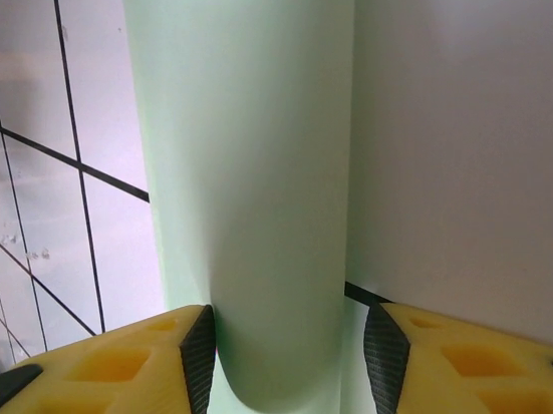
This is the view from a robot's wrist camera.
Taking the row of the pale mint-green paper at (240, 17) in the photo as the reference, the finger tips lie below it.
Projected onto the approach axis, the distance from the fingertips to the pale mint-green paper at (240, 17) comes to 2.8 centimeters.
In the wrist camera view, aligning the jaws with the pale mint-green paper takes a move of 1.2 centimeters left and 6.5 centimeters up.
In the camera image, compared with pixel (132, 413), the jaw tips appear higher.
